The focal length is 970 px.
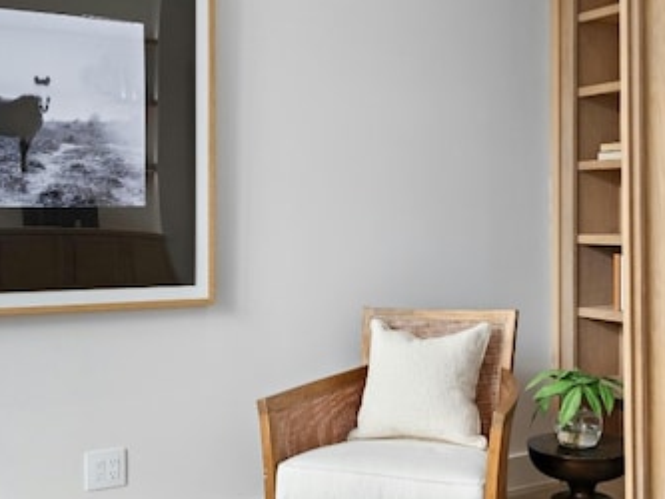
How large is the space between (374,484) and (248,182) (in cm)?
112

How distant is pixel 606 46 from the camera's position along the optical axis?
12.2 ft

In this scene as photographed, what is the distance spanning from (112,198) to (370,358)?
3.01 feet

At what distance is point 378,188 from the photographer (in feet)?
11.0

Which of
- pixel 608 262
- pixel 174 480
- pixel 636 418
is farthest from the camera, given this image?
pixel 608 262

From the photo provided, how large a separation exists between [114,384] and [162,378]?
147mm

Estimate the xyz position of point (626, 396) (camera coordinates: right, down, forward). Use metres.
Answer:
(0.81, 0.41, 2.61)

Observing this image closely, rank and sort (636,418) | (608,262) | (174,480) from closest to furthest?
(636,418)
(174,480)
(608,262)

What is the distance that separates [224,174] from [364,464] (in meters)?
1.07

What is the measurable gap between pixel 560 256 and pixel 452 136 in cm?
64

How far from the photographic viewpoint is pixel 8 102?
279cm

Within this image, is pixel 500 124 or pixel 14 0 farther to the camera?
pixel 500 124

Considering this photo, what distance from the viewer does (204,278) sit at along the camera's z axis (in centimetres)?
305

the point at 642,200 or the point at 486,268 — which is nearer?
the point at 642,200

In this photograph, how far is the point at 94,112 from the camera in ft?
9.53

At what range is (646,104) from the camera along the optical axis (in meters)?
2.65

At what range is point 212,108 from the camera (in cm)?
304

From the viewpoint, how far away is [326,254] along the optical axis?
327 centimetres

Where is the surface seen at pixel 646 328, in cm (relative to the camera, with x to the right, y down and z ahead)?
(88, 22, 264)

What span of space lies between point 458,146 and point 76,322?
4.84 ft

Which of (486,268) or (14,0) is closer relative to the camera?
(14,0)

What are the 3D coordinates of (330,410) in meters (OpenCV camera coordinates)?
(0.00, 0.48, 2.90)

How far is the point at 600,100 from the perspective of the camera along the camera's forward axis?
3.68 meters
